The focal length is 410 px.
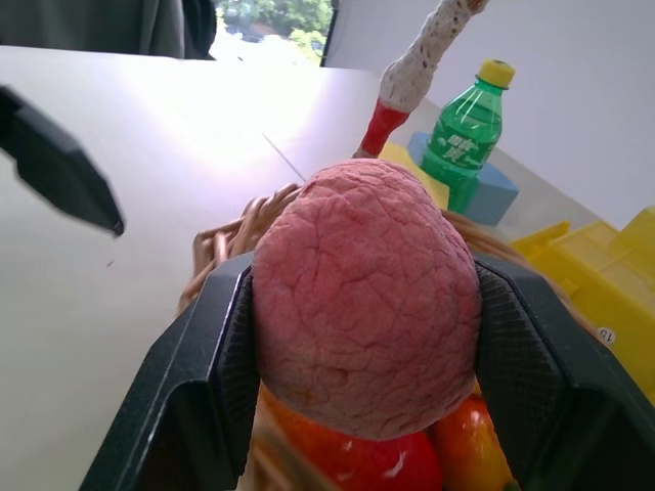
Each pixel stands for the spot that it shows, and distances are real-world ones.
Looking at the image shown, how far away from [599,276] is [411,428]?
0.29m

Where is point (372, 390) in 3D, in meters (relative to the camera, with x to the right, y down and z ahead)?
(0.009, 0.027, 0.075)

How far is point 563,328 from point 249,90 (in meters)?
0.61

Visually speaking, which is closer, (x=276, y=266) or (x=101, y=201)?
(x=276, y=266)

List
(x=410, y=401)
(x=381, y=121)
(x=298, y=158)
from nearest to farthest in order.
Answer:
(x=410, y=401), (x=381, y=121), (x=298, y=158)

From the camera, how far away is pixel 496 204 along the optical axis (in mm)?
452

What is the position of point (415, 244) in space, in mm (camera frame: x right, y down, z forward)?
(18, 0, 78)

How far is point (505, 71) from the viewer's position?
36.3 centimetres

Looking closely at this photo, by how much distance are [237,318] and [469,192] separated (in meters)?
0.40

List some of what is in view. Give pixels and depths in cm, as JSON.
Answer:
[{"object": "pink peach", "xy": [366, 305], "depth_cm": 7.2}]

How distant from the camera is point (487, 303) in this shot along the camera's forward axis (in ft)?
0.26

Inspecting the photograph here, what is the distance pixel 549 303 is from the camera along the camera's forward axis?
70 millimetres

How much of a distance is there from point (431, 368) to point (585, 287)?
0.30m

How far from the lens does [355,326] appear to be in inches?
2.86

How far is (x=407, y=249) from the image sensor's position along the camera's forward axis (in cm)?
7.7

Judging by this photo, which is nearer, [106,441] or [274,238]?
[106,441]

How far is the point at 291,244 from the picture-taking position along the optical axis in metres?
0.08

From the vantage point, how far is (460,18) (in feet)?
0.55
